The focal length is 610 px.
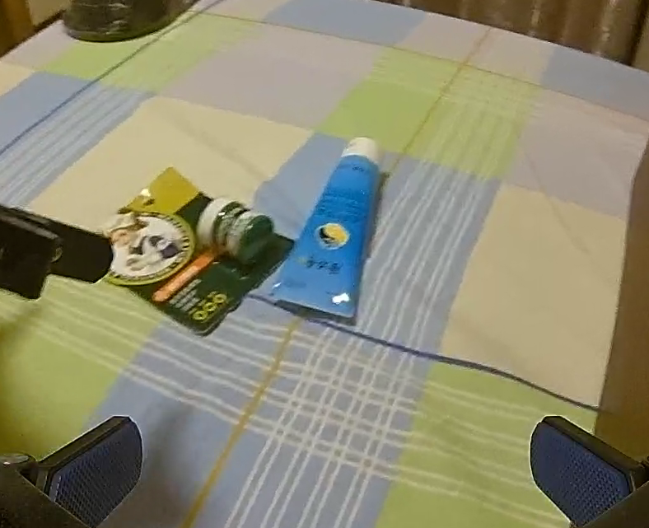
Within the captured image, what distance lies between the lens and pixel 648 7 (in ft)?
3.926

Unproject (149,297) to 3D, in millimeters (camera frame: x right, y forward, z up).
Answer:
(-96, 330, -18)

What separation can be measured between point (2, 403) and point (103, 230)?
129mm

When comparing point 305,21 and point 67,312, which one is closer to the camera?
point 67,312

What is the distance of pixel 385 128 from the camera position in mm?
460

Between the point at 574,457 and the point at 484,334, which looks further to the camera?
the point at 484,334

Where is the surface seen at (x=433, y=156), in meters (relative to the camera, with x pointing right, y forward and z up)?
(0.078, 0.436, 0.078)

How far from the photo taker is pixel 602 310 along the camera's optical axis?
0.335 m

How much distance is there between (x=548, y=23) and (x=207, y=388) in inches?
54.58

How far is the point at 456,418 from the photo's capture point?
11.13 inches

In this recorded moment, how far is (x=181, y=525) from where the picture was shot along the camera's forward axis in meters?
0.239

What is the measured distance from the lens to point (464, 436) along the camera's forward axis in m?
0.275

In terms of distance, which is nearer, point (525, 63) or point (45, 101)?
point (45, 101)

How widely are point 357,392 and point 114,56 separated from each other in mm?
416

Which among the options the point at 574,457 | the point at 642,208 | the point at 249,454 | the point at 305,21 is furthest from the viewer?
the point at 305,21

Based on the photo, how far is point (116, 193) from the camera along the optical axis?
39.6 cm

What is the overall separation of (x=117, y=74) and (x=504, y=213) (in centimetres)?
35.4

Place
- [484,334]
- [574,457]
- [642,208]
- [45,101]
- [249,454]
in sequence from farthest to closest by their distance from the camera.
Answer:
[45,101]
[642,208]
[484,334]
[249,454]
[574,457]

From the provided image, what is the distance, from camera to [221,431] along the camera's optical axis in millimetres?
274

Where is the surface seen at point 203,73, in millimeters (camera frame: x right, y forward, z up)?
(-105, 514, 166)

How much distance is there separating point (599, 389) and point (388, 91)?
0.306 metres

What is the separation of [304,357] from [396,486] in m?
0.082

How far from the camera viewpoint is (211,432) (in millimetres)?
272
